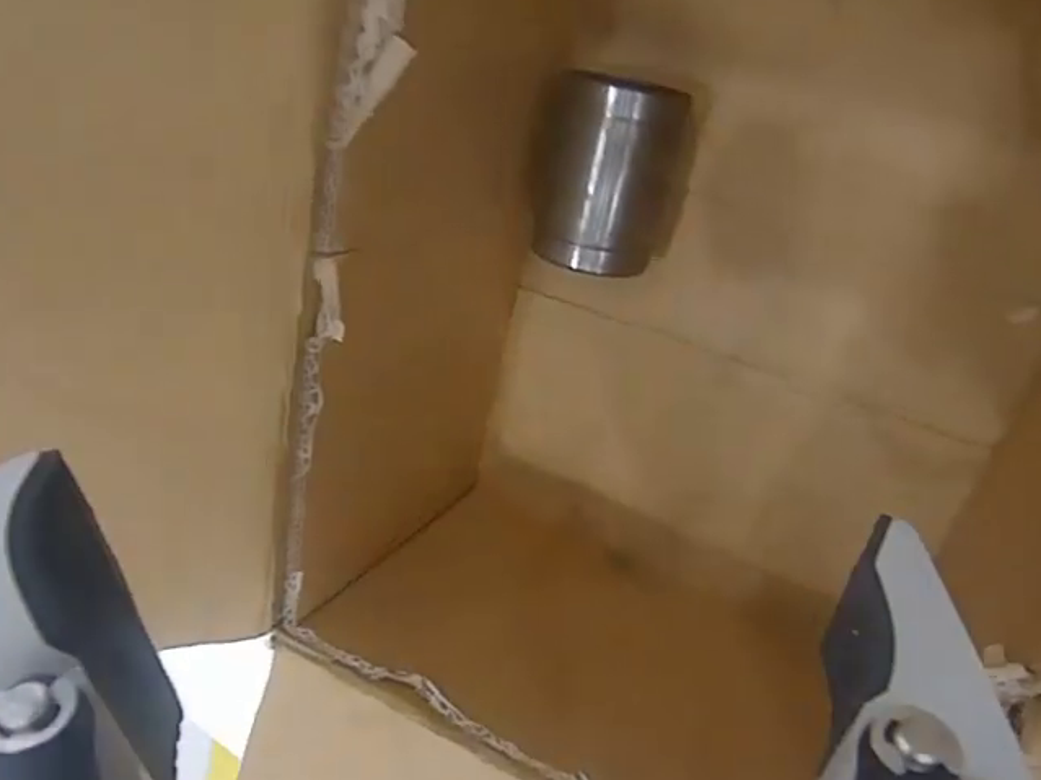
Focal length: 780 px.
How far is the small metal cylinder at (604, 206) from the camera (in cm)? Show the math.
Actual size ≈ 7.1 cm
Edge pixels: (591, 275), (630, 79)
Size in pixels = sqrt((630 - 591)^2 + (275 - 79)^2) = 200 px
Depth = focal length * actual size / size in pixels = 780 * 7.1 / 200 = 27.7 cm
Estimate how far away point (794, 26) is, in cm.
29.1
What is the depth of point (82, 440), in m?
0.212
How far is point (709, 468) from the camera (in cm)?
37.1
